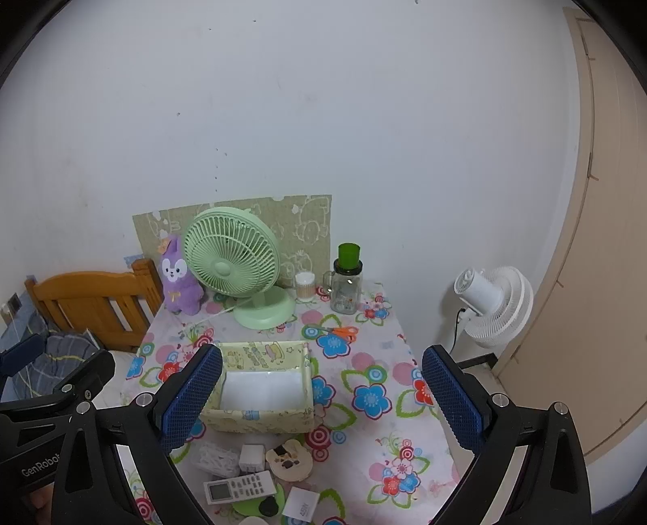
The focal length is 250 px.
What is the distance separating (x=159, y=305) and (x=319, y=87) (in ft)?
2.699

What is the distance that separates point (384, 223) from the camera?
70.9 centimetres

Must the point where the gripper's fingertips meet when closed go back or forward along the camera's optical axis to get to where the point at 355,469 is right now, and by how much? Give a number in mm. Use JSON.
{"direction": "forward", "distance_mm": 206}

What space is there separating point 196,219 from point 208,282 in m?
0.146

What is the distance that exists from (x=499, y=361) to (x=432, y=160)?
127.9 cm

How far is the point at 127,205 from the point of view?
565mm

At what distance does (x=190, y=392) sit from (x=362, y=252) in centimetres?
70.8

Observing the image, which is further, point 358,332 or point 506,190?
point 506,190

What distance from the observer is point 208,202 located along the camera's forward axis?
0.613 meters

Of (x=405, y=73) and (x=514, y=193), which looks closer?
(x=405, y=73)

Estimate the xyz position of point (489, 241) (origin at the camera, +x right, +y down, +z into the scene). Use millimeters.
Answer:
(636, -132, 782)

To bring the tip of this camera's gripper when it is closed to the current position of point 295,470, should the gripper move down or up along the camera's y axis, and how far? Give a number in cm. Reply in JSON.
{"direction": "down", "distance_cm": 29.5}

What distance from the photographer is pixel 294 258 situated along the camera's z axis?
74.2cm

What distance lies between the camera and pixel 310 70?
1.471 ft

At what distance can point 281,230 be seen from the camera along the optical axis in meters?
0.687

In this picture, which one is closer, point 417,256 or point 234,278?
point 234,278

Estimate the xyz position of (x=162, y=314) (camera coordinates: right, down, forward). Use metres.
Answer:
(-0.498, 0.119, 0.661)

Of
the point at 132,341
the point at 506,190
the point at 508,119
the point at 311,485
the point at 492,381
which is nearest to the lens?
the point at 311,485

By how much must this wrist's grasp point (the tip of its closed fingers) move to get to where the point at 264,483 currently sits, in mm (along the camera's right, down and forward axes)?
(-94, 297, 160)

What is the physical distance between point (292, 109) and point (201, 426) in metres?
0.739

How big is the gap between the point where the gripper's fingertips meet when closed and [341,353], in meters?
0.462

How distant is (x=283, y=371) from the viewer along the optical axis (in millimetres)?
505

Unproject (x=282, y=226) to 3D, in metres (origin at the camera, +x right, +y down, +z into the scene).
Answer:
(-0.111, -0.139, 0.680)

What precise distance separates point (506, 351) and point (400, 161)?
4.158 feet

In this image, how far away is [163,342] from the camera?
1.865 feet

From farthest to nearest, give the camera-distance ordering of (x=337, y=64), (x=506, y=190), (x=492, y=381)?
1. (x=492, y=381)
2. (x=506, y=190)
3. (x=337, y=64)

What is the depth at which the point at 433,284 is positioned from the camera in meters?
0.860
